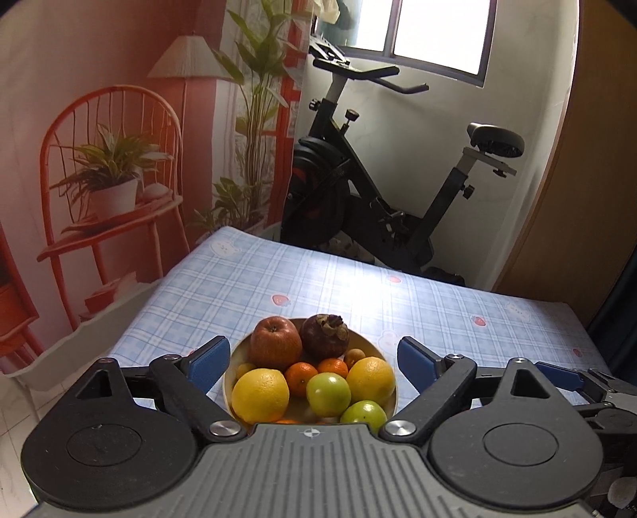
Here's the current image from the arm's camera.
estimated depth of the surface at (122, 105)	20.3 inches
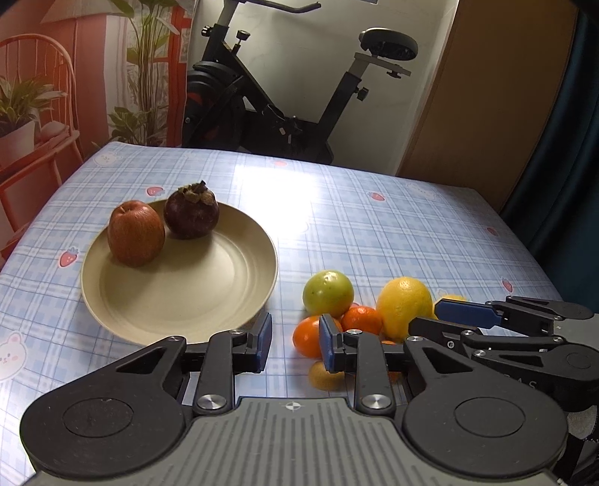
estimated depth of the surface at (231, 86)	37.2 inches
